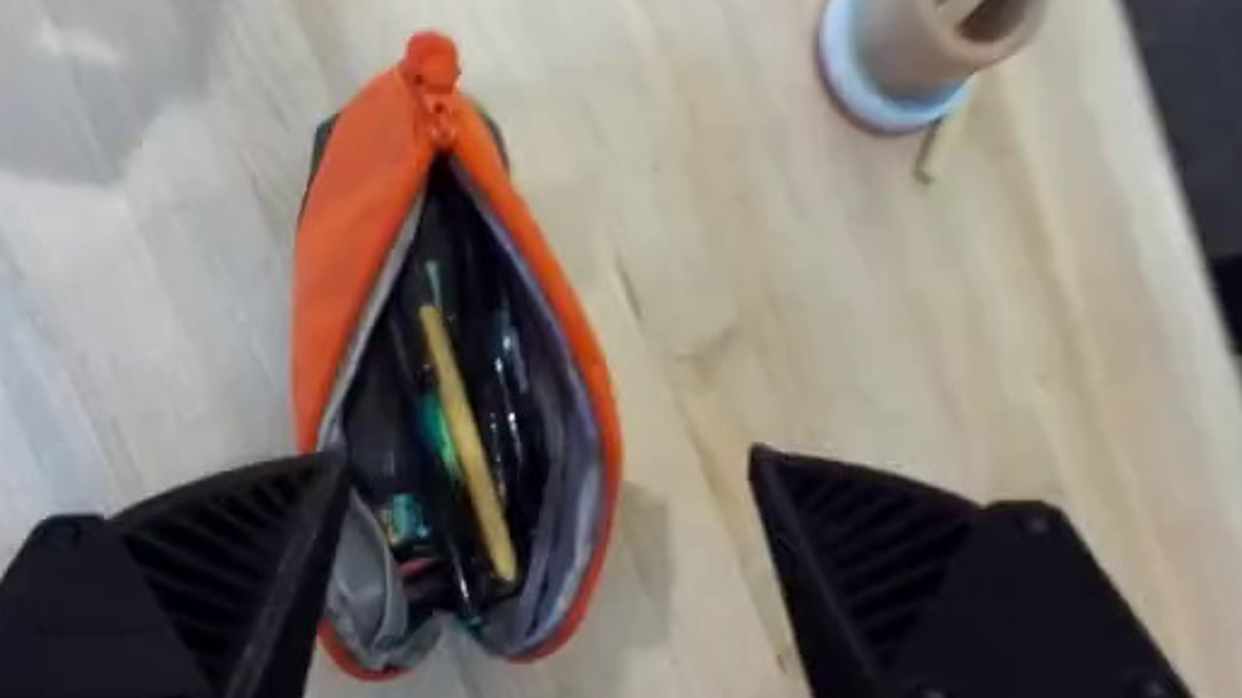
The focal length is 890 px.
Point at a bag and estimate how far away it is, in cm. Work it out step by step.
Location: (450, 377)
Edge pixels: (410, 43), (484, 647)
Apparent size = √((484 − 410)² + (647 − 43)²) = 609 px
Real size ≈ 22.2 cm
Depth = focal length × real size / apparent size = 890 × 22.2 / 609 = 32.4 cm
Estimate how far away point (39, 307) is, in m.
0.341
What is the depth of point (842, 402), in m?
0.427
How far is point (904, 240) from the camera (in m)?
0.436
